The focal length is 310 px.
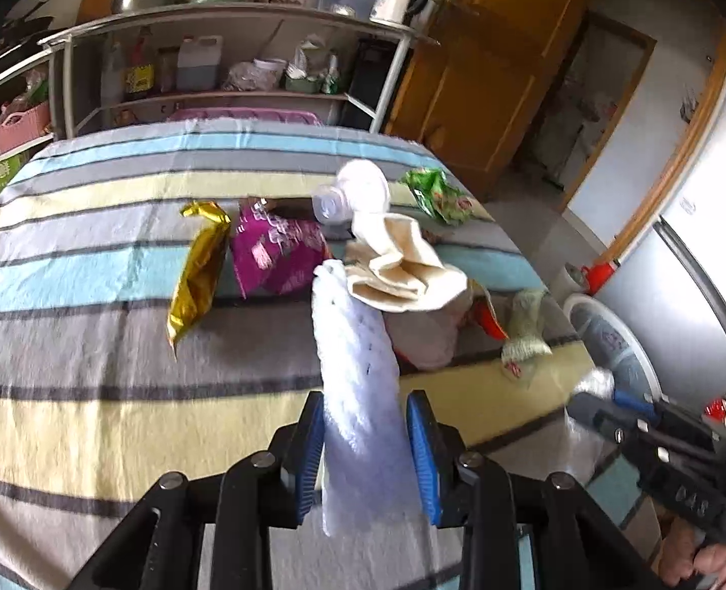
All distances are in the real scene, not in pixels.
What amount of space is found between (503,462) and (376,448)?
8.2 centimetres

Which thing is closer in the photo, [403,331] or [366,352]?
[366,352]

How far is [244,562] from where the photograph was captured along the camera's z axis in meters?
0.04

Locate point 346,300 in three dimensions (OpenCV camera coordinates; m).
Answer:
(-0.006, 0.002, 0.120)

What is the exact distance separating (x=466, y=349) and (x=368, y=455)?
10.3cm

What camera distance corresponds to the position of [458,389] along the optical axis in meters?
0.16

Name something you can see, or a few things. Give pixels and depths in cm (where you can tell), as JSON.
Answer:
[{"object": "white quilted tissue", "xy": [354, 356], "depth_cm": 10.7}, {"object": "striped bench", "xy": [90, 285]}]

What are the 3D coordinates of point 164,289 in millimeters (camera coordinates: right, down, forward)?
(-108, -5, 147)

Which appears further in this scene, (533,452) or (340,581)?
(533,452)

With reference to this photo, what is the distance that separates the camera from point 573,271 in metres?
0.94

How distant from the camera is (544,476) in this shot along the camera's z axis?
12.8 cm

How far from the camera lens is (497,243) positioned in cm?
28.2

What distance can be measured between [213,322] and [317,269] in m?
0.06

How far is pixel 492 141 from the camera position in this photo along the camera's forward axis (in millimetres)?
1315

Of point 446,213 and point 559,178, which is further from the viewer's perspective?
point 559,178

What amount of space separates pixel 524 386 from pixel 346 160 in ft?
0.90

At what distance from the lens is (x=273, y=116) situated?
0.91 m

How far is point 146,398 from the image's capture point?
0.350 feet
